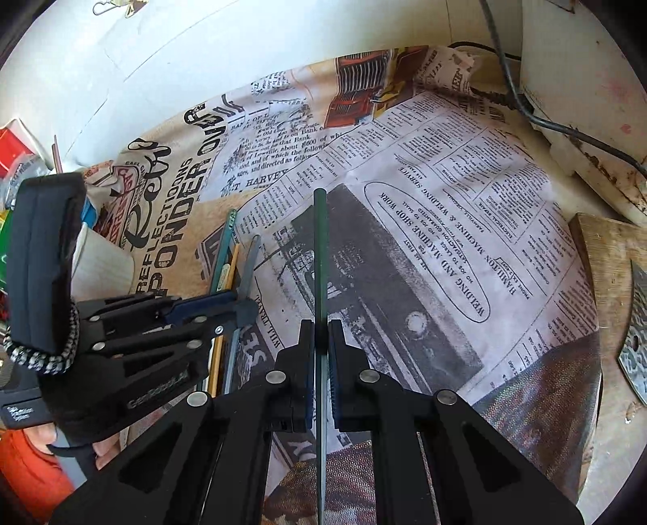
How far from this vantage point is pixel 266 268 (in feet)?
0.617

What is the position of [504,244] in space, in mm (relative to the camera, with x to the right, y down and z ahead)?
(130, -15, 136)

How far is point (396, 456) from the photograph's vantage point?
4.5 cm

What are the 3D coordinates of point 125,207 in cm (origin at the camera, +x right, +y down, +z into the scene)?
(-35.1, -10.9, 35.0)

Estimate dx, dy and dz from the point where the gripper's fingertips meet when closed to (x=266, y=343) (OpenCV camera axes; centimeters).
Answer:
(-3.5, 1.7, 3.6)

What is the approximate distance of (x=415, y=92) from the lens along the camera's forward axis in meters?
0.223

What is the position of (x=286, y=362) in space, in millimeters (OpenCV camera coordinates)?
(-11, 35, 87)

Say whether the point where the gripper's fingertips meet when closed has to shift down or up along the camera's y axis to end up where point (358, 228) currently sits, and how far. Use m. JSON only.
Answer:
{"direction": "up", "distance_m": 0.064}

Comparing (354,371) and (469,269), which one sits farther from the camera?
(469,269)

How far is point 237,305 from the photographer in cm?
15.5

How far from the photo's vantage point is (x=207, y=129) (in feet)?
1.050

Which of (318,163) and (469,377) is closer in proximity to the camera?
(469,377)

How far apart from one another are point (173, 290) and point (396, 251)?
0.672ft

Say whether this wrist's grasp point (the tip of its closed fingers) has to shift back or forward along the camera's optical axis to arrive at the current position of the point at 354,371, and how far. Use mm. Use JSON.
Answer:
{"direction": "back", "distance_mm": 46}

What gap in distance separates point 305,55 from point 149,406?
35.6 cm

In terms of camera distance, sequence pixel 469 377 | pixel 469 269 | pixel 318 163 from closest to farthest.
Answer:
pixel 469 377, pixel 469 269, pixel 318 163

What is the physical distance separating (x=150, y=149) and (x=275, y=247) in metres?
0.349

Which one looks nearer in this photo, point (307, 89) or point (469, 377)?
point (469, 377)

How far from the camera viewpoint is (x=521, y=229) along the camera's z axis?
0.438 feet

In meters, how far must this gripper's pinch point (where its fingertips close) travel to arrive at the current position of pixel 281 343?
0.044

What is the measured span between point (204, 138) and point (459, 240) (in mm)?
372

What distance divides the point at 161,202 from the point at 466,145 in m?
0.374

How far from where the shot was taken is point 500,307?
0.123 m

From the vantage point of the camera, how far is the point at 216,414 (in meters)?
0.064

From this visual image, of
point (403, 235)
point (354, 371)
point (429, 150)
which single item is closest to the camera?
point (354, 371)

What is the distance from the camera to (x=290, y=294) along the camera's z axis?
0.566 ft

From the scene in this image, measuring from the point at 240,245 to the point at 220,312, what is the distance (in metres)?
0.079
